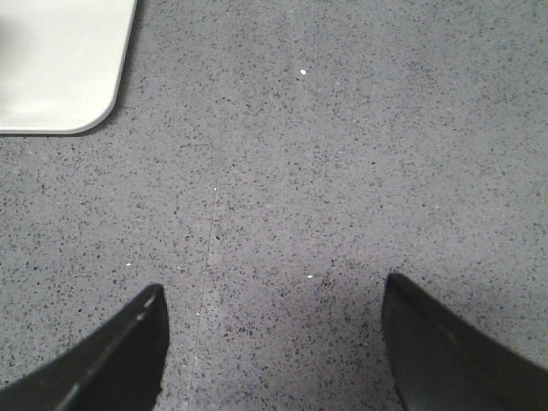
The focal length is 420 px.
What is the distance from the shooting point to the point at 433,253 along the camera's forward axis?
0.940 feet

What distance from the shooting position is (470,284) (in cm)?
27.6

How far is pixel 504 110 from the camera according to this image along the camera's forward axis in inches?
13.12

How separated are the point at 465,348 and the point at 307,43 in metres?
0.339

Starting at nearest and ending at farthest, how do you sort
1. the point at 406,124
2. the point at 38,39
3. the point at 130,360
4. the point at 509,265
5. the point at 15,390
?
the point at 15,390 → the point at 130,360 → the point at 509,265 → the point at 406,124 → the point at 38,39

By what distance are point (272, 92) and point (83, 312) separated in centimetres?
21.9

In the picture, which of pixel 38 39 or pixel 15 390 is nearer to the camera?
pixel 15 390

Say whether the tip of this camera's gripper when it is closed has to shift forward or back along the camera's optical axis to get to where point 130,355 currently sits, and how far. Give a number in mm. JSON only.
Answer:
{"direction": "back", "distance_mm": 29}

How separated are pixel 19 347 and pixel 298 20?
339 mm

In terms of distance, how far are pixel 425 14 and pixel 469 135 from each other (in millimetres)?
132

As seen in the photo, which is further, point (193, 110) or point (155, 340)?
point (193, 110)

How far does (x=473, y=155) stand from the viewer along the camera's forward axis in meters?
0.317

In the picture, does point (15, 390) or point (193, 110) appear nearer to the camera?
point (15, 390)

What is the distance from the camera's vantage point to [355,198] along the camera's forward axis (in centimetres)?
30.7

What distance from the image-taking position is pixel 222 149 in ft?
1.087

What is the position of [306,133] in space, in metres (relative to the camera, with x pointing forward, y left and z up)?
(0.334, -0.024, 0.051)

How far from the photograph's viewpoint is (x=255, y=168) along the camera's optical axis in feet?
1.057

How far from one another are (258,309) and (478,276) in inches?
5.77

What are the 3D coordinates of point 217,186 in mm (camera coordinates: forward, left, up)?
(317, 45, 8)

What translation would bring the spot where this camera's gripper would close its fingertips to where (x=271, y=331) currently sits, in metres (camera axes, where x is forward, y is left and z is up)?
(0.153, 0.004, -0.055)

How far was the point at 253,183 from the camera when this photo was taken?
317mm

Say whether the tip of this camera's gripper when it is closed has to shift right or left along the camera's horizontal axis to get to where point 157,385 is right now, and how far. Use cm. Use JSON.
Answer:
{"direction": "left", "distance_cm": 3.0}

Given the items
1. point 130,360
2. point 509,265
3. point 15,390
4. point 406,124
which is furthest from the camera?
point 406,124

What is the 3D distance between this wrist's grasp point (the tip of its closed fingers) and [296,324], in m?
0.162

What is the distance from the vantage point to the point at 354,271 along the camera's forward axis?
28.4cm

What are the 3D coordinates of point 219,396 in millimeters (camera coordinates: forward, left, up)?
(255, 35, -121)

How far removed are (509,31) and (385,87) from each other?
126 millimetres
